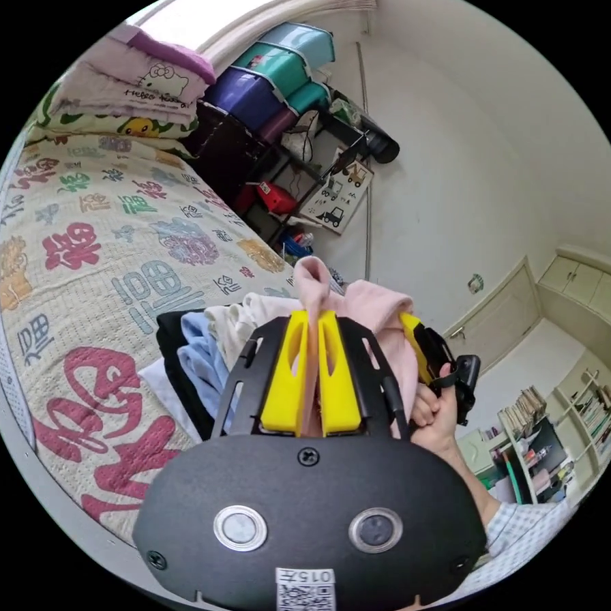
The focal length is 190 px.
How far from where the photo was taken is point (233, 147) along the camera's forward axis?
1168 millimetres

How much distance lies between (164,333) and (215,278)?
0.960 feet

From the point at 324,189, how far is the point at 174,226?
1533 millimetres

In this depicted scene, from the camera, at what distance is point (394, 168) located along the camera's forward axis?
1.565 metres

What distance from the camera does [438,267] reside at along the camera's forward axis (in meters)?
1.753

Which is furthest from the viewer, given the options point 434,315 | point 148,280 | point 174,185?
point 434,315

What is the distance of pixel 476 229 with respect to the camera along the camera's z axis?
57.00 inches

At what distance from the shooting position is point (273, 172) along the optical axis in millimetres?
1786

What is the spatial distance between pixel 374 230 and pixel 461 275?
43.46 inches

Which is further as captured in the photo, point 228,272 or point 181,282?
point 228,272

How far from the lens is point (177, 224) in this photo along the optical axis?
0.507 metres

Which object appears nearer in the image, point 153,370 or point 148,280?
point 153,370

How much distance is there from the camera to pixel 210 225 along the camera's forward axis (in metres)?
0.650

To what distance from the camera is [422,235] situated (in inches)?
67.48

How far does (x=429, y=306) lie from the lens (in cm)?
190.6

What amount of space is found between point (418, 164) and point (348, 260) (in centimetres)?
133.5

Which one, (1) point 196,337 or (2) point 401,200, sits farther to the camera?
(2) point 401,200

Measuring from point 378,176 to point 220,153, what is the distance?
1.534m

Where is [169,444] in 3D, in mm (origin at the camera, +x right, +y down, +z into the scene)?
(-204, 203, 195)

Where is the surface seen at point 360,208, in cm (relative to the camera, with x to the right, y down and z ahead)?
(57.7, -103.5, 184.0)

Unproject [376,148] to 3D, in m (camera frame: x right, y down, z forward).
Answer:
(0.649, -1.477, 1.373)

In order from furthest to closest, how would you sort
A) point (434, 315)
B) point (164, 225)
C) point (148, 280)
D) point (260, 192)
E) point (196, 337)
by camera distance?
point (434, 315) → point (260, 192) → point (164, 225) → point (148, 280) → point (196, 337)

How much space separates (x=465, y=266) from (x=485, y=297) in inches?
18.38
